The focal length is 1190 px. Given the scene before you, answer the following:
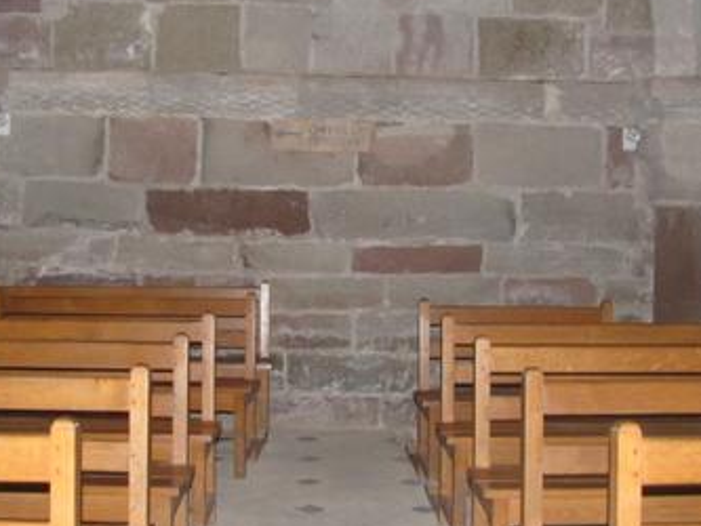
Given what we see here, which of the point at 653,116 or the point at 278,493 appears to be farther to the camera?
the point at 653,116

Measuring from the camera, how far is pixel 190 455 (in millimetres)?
4495

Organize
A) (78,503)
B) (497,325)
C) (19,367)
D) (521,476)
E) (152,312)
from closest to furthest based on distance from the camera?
(78,503) < (521,476) < (19,367) < (497,325) < (152,312)

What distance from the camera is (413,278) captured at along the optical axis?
7272 millimetres

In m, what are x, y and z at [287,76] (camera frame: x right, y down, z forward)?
(-0.37, -1.10, 7.08)

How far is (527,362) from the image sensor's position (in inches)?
158

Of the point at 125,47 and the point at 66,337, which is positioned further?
the point at 125,47

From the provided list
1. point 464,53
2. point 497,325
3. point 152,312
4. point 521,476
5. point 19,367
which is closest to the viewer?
point 521,476

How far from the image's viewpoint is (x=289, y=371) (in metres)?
7.23

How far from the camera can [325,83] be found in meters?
7.11

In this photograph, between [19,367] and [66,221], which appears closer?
[19,367]

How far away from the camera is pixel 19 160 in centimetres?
716

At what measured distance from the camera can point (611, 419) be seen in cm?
488

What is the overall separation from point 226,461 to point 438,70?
275cm

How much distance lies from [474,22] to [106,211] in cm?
251

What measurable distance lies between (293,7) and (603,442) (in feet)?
15.1

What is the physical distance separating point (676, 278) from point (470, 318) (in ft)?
7.04

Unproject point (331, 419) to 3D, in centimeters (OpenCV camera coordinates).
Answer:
(-12, 96, 724)

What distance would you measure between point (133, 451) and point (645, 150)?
4.96m

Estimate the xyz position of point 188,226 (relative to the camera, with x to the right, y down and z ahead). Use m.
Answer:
(-0.98, -0.22, 7.17)

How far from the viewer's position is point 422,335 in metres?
5.72

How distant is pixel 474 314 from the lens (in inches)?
222

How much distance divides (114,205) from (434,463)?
112 inches
